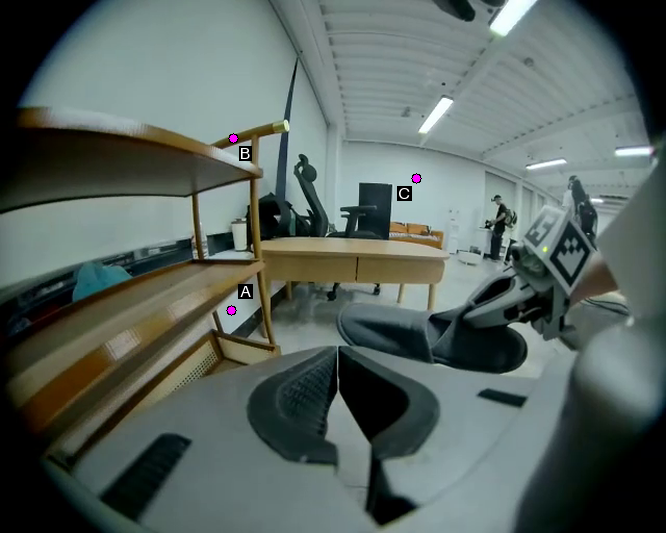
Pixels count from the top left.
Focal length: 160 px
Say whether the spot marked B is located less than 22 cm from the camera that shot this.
nope
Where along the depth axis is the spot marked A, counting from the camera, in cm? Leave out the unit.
60.1
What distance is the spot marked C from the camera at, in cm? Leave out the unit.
343.6
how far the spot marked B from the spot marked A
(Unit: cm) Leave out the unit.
63.8
